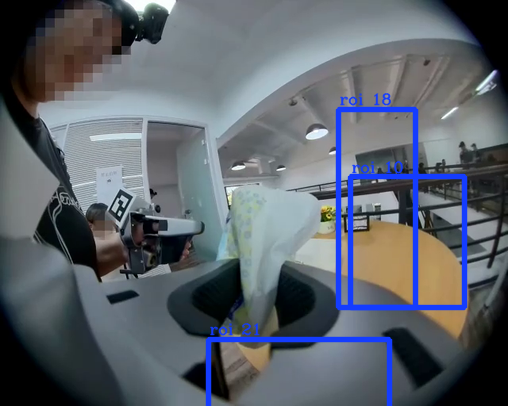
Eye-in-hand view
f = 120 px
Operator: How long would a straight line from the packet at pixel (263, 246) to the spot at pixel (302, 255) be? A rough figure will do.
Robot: 0.4 m.
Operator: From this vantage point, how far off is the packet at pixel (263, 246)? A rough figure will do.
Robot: 0.1 m.
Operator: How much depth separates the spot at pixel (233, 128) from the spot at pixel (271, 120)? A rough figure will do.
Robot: 1.8 m.
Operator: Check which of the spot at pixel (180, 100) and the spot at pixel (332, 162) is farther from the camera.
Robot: The spot at pixel (332, 162).
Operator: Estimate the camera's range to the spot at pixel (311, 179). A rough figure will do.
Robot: 5.4 m.
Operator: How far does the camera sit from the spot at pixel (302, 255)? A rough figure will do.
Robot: 0.4 m.
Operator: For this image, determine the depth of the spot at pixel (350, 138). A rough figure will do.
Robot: 3.8 m.
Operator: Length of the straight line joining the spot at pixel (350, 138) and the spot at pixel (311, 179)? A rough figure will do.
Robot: 2.5 m.
